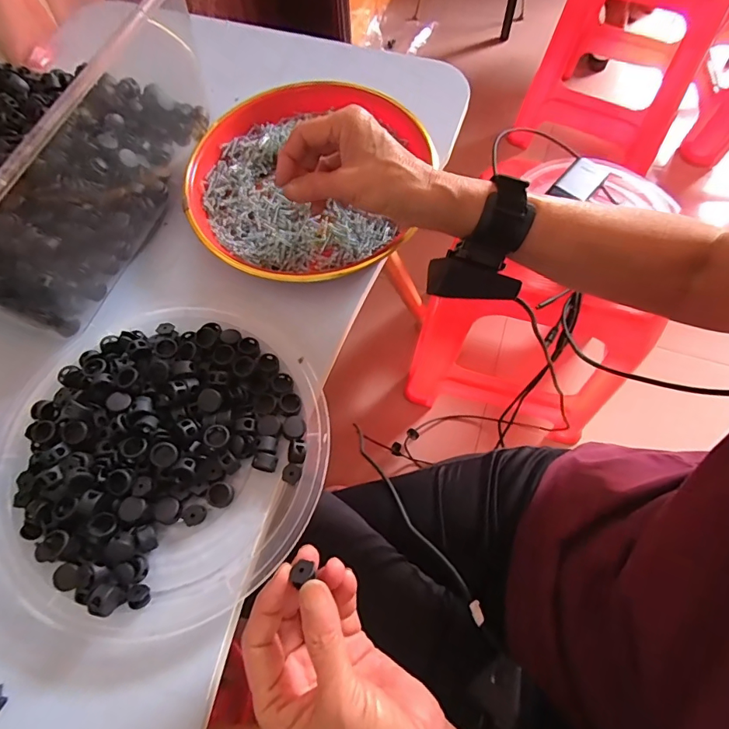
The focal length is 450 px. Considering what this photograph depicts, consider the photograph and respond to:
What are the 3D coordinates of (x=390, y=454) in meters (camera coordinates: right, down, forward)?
(0.057, 0.198, 0.984)

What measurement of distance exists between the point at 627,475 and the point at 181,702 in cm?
34.1

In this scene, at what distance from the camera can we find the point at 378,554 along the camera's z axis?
39.4 centimetres

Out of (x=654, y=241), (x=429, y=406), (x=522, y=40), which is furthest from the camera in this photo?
(x=522, y=40)

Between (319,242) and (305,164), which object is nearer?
(305,164)

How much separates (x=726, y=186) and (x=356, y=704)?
2.074 metres

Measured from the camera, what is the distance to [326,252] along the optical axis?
38.7 centimetres

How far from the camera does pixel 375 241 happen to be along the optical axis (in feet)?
1.249

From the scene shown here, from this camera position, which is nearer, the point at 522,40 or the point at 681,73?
the point at 681,73

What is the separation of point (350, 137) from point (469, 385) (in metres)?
0.669

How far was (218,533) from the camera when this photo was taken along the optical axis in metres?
0.307

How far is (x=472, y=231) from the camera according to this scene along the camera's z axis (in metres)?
0.322

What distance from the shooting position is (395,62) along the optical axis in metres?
0.487

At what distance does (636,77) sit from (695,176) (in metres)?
0.416

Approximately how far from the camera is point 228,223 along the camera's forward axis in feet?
1.301

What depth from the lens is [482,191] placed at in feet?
1.007

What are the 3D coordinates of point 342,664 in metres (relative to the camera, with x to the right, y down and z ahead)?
(-0.011, 0.143, 0.212)

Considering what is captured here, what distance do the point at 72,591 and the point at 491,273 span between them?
1.181 ft

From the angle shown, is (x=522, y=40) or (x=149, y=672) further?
(x=522, y=40)

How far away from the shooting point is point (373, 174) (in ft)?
0.998

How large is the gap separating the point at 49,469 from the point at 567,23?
5.269ft

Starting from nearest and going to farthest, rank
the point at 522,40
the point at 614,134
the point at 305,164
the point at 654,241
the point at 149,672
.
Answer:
the point at 149,672
the point at 654,241
the point at 305,164
the point at 614,134
the point at 522,40

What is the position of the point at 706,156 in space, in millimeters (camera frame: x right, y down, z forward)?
(991, -602, 1290)
